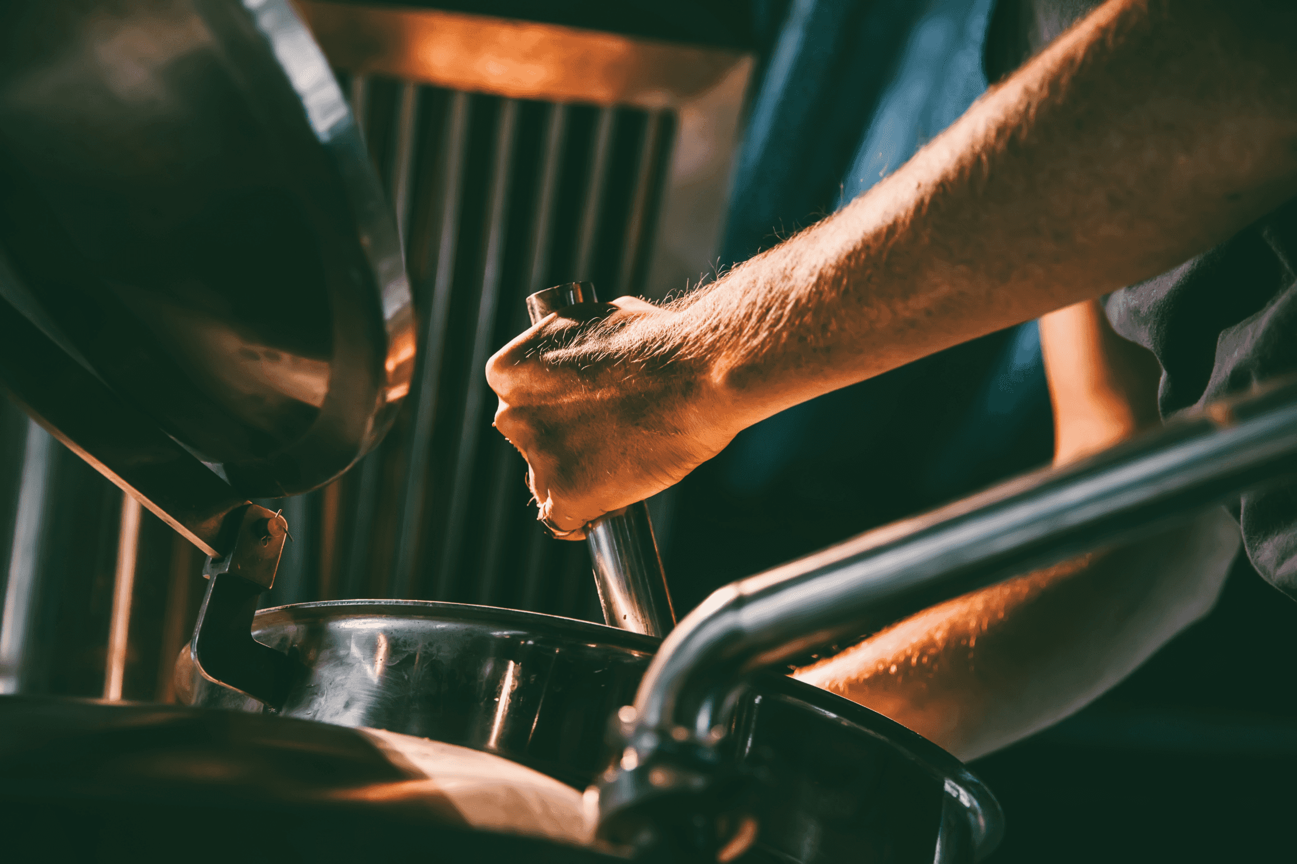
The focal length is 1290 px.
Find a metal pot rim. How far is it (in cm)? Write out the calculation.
Pixel: (638, 641)
Endpoints: (265, 610), (996, 802)
Apparent size = sqrt((996 - 265)**2 + (802 - 610)**2) = 756 px
Actual size ~ 38.0 cm
Depth = focal length * actual size / apparent size = 1290 * 38.0 / 756 = 64.8 cm
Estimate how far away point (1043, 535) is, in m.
0.43
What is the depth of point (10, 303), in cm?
70.3
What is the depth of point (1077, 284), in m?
0.63
